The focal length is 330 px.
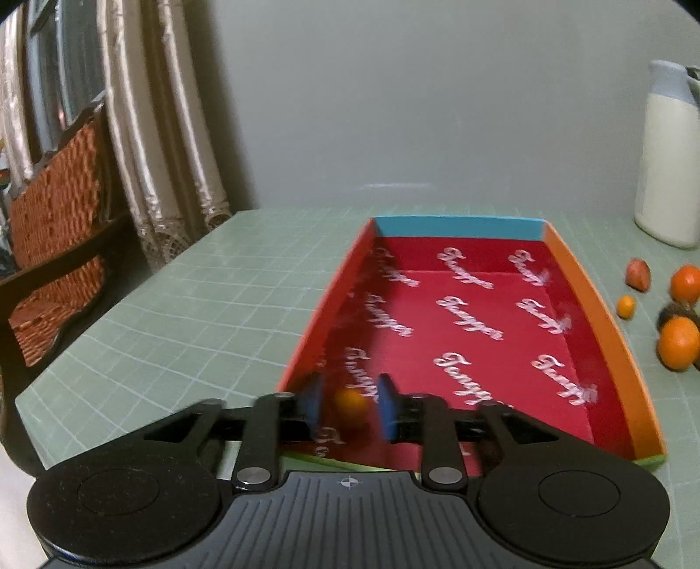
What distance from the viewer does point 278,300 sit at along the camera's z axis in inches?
12.12

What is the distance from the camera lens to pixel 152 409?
20.3 centimetres

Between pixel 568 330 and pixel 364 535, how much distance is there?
22.0cm

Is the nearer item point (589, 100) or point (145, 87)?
point (589, 100)

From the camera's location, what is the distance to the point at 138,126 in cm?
45.8

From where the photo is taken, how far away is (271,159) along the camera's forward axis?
59.3cm

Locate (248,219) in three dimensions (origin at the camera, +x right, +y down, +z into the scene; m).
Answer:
(-0.181, -0.147, 0.556)

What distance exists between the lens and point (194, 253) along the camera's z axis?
1.488ft

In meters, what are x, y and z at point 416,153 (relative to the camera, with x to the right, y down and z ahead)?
(0.111, -0.245, 0.494)

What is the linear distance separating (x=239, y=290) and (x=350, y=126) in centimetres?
35.7

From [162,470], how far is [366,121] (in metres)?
0.56

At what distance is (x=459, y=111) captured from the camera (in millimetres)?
429

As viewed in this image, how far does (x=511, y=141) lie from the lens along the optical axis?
42.2 cm

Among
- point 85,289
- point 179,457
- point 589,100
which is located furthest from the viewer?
point 85,289

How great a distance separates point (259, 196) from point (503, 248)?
1.751ft

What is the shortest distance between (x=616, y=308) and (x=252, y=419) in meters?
0.29

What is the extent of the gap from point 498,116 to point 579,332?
39.2cm

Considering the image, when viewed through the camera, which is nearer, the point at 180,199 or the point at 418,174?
the point at 418,174

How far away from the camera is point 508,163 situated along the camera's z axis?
1.457ft

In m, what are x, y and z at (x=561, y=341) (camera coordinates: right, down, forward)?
(0.155, 0.029, 0.202)

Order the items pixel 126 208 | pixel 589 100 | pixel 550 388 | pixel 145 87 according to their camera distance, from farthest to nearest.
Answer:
pixel 126 208 → pixel 145 87 → pixel 589 100 → pixel 550 388

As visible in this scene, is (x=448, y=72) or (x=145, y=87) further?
(x=145, y=87)

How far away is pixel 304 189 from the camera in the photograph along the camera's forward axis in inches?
23.85
